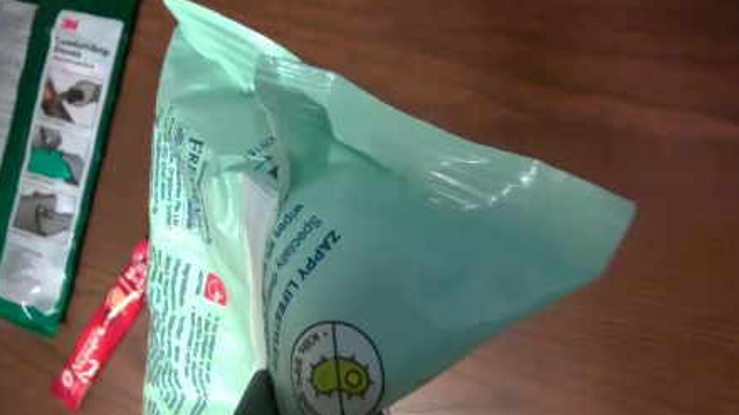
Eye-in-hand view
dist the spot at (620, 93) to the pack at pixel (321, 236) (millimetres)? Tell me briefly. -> approx 327 millimeters
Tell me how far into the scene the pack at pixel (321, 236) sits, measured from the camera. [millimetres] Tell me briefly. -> Depth: 86 millimeters.
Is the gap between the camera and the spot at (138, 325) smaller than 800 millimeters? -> Yes.
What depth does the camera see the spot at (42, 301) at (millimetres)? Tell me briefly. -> Looks like 410 millimeters.
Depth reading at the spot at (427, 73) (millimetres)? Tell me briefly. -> That's 377 millimeters.
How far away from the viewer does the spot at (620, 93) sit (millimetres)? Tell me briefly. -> 360 millimeters, roughly.
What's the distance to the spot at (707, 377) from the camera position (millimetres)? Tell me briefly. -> The depth is 353 millimeters.
